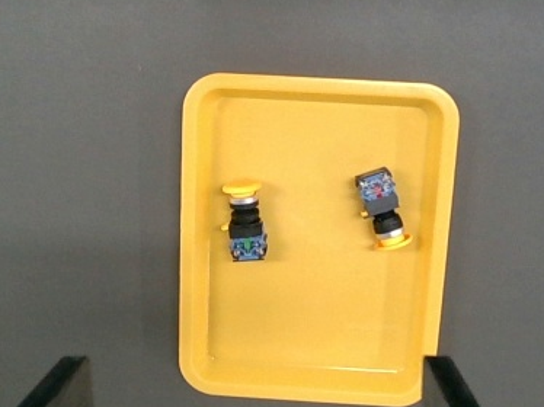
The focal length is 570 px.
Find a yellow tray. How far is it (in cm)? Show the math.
Position in the image: (332, 320)
Edges: (306, 400), (323, 79)
Span in pixels = sqrt((323 - 306)^2 + (400 - 79)^2) = 321 px
Real span: about 33.1 cm
Distance = focal length * real span / span in pixels = 570 * 33.1 / 321 = 58.8 cm
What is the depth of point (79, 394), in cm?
14.4
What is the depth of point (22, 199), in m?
0.597
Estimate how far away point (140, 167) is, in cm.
58.5
